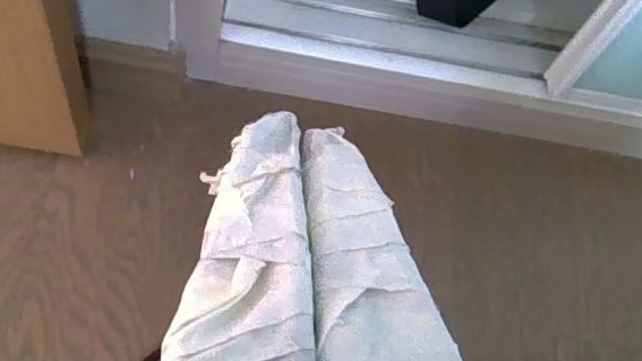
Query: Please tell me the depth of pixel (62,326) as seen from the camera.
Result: 0.661 metres.
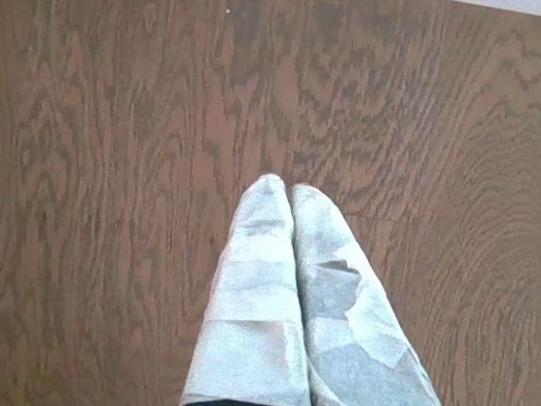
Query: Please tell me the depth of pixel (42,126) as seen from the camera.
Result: 0.557 metres.
